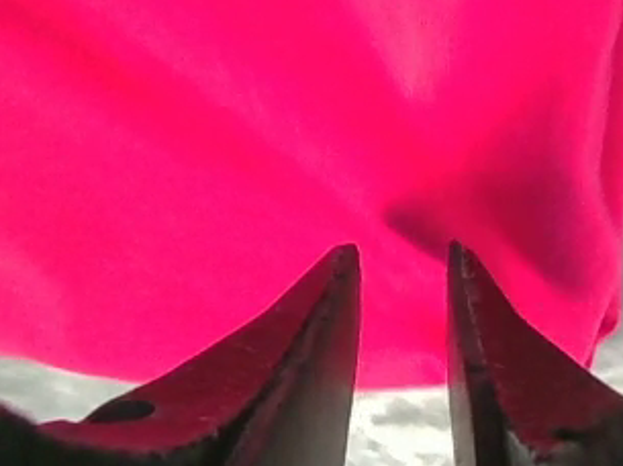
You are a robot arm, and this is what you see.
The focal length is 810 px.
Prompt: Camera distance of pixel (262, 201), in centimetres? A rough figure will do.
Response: 19

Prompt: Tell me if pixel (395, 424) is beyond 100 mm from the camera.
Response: yes

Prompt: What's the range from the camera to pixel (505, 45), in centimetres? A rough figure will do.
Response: 15

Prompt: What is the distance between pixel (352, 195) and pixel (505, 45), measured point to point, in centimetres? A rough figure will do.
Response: 5

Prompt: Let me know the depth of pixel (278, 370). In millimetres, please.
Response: 93

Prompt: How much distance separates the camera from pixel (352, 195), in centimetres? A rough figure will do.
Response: 18

